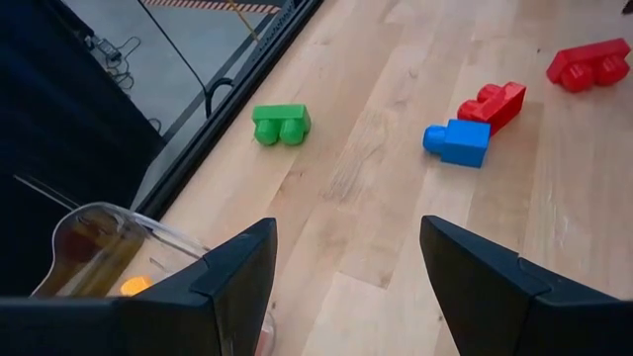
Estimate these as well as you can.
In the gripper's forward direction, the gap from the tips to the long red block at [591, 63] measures 259 mm.
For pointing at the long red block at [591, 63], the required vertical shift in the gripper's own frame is up.
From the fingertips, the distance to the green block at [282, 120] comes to 281 mm.
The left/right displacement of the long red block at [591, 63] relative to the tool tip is 275 mm right.
